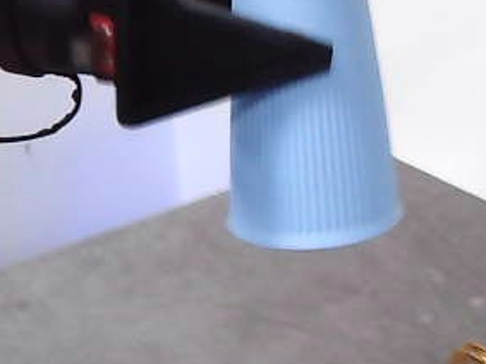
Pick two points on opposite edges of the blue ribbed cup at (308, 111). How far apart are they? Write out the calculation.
Actual size ≈ 6.4 cm
Edges: (232, 111), (385, 111)
Apparent size = 385 − 232 = 153 px
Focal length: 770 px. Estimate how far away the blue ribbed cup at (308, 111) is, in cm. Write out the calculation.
Depth = focal length × actual size / apparent size = 770 × 6.4 / 153 = 32.2 cm
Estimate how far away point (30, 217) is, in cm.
146.3
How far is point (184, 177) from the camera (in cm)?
161.8
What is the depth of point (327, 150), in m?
0.312
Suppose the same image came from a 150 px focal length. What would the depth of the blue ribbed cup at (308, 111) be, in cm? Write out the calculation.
Depth = focal length × actual size / apparent size = 150 × 6.4 / 153 = 6.3 cm
